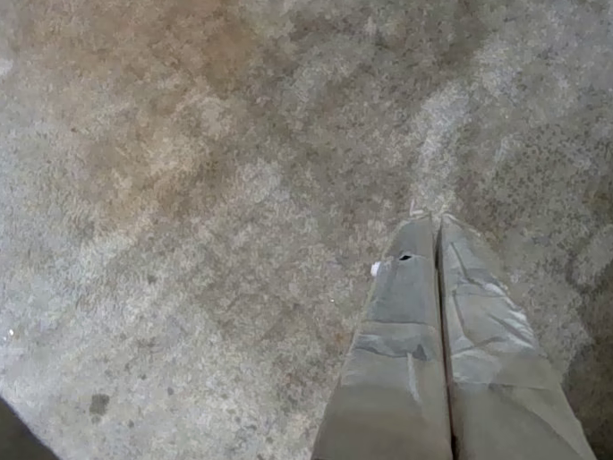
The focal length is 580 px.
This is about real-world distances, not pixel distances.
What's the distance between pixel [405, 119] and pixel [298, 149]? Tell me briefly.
~10.7 cm
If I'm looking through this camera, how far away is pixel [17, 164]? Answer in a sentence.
Its depth is about 61.8 cm.
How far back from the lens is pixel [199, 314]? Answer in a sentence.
It's about 58.5 cm away.
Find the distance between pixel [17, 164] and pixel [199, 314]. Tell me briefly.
23.6 cm
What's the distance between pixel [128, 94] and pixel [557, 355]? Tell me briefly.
Close to 48.9 cm.
